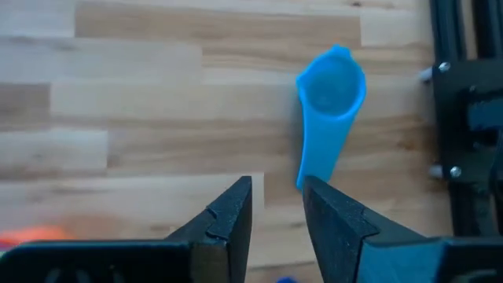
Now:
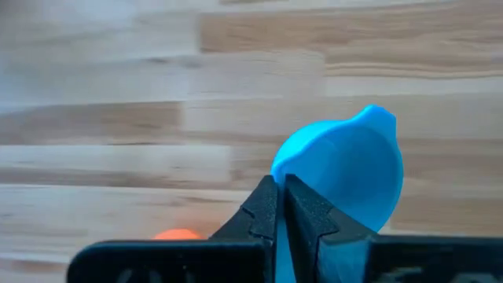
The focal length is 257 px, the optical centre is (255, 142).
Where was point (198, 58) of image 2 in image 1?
[73, 41]
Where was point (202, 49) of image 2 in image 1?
[77, 33]
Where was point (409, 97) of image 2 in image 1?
[274, 87]
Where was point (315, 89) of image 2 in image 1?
[193, 77]
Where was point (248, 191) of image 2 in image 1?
[125, 178]
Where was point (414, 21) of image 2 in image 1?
[275, 26]
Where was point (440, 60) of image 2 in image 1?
[296, 58]
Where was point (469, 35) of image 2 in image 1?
[315, 41]
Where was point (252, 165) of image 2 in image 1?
[130, 150]
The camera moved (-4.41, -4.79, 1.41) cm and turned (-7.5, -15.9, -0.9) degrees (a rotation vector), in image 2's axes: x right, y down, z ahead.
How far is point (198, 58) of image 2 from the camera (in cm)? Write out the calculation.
Match in image 1: (73, 41)
Lens distortion: small
Without the rotation = (73, 41) rotated by (7.5, 15.9, 0.9) degrees = (159, 15)
Parallax in y = 15 - 58 = -43 px
Pixels from centre = 15 - 142 = -127 px
Depth = (focal length · move down - pixels from centre · move ahead) / parallax = (257 · (-4.79) - (-127) · 1.41) / (-43) = (-1231.03 - (-179.07)) / (-43) = -1051.96 / (-43) = 24.5 cm
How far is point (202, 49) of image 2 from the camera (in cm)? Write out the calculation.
Match in image 1: (77, 33)
Lens distortion: small
Without the rotation = (77, 33) rotated by (7.5, 15.9, 0.9) degrees = (162, 7)
Parallax in y = 7 - 49 = -42 px
Pixels from centre = 7 - 142 = -135 px
Depth = (focal length · move down - pixels from centre · move ahead) / parallax = (257 · (-4.79) - (-135) · 1.41) / (-42) = (-1231.03 - (-190.35)) / (-42) = -1040.68 / (-42) = 24.8 cm
